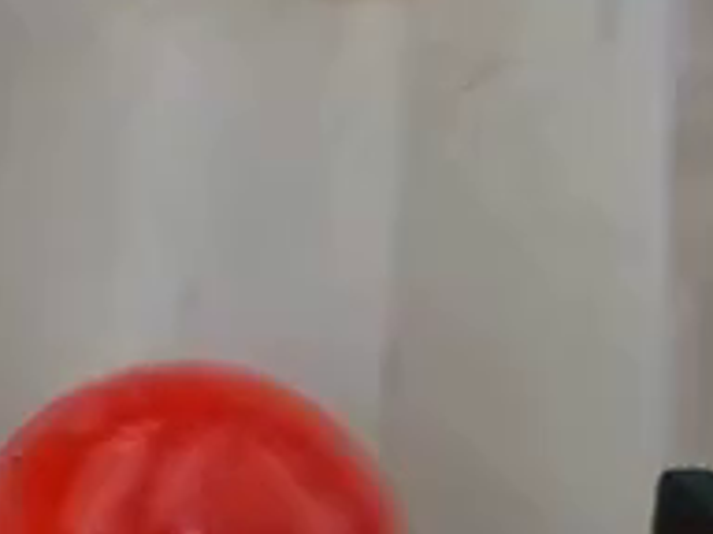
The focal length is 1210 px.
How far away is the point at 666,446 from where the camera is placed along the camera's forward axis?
191 mm

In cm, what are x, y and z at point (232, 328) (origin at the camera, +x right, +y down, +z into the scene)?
(-1.9, 0.9, 17.7)

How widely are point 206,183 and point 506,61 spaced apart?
55 mm

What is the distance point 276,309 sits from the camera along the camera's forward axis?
180 millimetres

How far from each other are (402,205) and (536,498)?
0.05 meters

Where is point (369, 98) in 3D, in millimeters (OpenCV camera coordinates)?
(1, -27, 193)

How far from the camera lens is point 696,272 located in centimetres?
20.0

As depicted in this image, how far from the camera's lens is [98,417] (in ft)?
0.44

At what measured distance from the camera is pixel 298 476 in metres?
0.14

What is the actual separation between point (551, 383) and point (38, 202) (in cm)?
8.2

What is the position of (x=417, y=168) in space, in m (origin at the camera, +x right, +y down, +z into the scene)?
(0.009, -0.015, 0.192)

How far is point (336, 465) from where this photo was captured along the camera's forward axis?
0.463 feet

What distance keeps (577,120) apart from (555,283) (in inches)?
1.10

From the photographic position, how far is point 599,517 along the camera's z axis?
0.19 m

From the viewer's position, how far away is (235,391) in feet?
0.46

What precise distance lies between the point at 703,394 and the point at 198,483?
9.6cm

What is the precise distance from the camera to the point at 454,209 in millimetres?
192

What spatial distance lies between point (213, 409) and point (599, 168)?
9.0 centimetres
